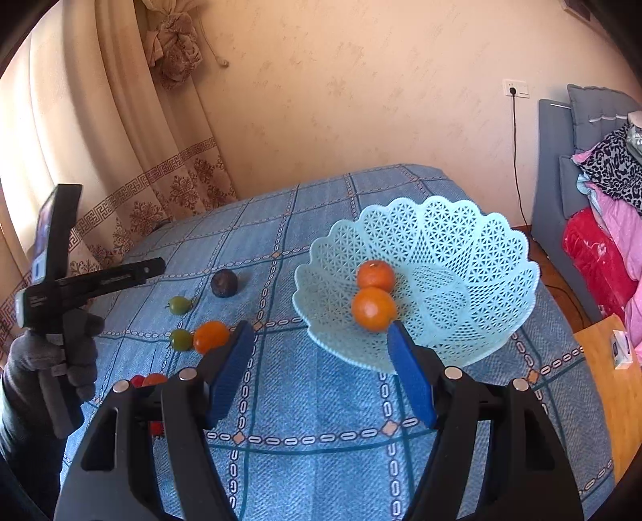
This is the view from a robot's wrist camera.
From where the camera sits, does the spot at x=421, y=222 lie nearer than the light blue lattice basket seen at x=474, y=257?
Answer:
No.
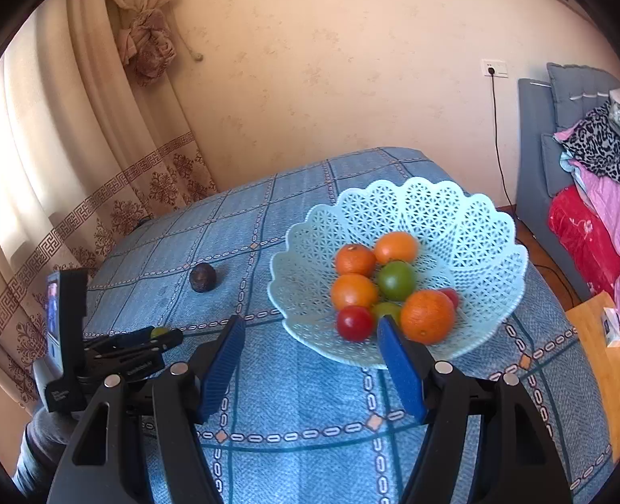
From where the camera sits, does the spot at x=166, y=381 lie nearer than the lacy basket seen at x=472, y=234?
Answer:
Yes.
